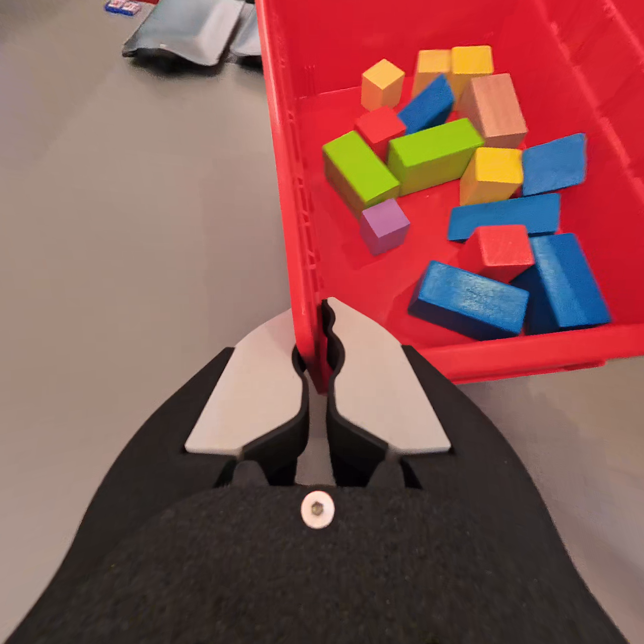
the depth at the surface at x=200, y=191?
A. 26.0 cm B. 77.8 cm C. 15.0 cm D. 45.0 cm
A. 26.0 cm

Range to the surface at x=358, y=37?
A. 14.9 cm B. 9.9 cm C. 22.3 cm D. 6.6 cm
C. 22.3 cm

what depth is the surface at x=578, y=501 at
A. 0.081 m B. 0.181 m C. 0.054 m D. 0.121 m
B. 0.181 m

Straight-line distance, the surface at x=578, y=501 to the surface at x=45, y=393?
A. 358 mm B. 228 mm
A. 358 mm

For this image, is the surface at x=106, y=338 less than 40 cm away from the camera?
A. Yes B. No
A. Yes

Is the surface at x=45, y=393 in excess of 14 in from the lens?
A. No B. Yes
A. No

